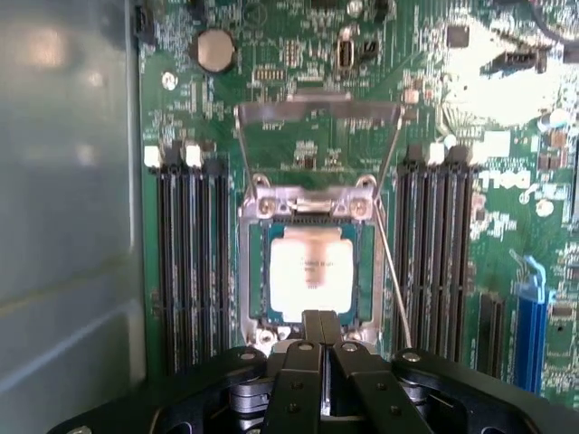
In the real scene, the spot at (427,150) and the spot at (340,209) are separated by 5.0 centimeters, point to point.
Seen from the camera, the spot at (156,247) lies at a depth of 18.8 centimeters.
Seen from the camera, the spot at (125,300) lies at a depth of 17.9 centimeters.
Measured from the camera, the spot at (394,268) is 18.5 centimeters away.
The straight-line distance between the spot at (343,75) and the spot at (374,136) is 3.4 centimeters.
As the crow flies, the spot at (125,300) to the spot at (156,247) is 3.1 centimeters.
